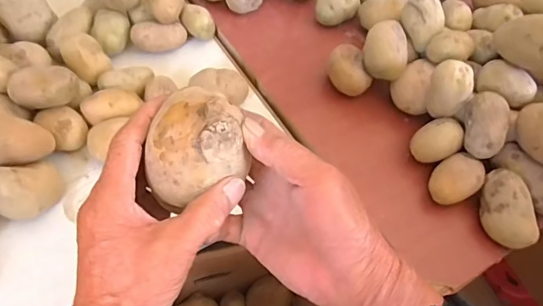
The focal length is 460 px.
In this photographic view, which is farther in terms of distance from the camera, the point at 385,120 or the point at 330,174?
the point at 385,120

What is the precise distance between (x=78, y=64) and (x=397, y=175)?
41.5 centimetres

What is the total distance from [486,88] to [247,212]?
0.359m

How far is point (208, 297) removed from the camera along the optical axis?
2.457 ft

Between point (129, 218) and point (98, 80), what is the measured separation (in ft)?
1.112

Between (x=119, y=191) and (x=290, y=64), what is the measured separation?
0.382 meters

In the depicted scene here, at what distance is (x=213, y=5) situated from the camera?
68.5cm

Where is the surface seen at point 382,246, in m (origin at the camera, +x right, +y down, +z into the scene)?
(0.073, 0.061, 0.300)

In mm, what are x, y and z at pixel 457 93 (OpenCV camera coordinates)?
(207, -66, 513)

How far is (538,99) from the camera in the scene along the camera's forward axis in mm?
583

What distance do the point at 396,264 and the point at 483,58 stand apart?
1.328 feet

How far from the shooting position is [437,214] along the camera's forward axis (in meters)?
0.514

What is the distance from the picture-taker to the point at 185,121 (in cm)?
29.5

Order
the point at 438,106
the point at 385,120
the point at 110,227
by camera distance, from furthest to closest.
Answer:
the point at 385,120 → the point at 438,106 → the point at 110,227

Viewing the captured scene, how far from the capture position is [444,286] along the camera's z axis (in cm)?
47.6

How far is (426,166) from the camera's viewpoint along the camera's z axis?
0.541 meters

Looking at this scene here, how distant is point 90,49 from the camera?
57.9 centimetres

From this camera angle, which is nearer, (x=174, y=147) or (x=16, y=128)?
(x=174, y=147)

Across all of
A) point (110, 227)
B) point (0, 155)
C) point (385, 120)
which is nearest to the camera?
point (110, 227)

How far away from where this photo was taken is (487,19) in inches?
25.23

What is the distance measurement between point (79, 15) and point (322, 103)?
0.347 metres

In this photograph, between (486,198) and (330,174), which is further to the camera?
(486,198)

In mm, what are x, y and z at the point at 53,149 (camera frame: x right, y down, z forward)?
(-242, -4, 509)
